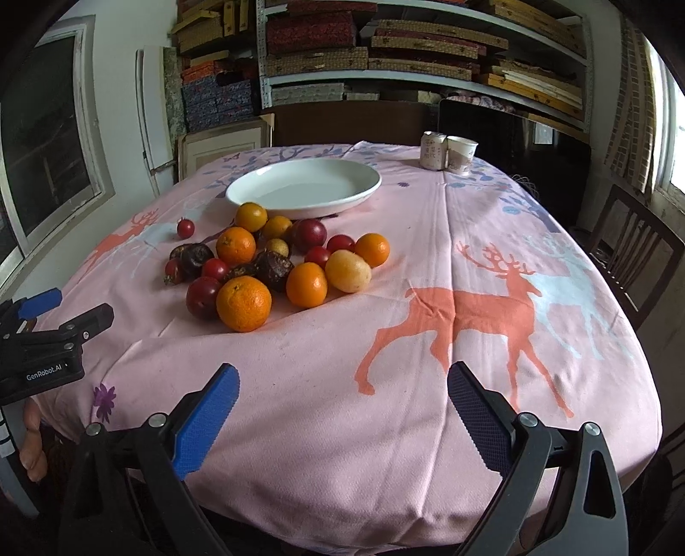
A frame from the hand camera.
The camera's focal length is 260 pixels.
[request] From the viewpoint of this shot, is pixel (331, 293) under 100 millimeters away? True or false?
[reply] False
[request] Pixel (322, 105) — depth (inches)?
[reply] ~44.0 inches
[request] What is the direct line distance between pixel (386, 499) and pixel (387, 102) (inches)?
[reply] ~56.5 inches
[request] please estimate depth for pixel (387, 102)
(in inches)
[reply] ~41.7 inches
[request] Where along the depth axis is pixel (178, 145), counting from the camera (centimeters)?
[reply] ~121.3 centimeters
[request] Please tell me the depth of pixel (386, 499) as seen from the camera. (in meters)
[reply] ~0.104 meters
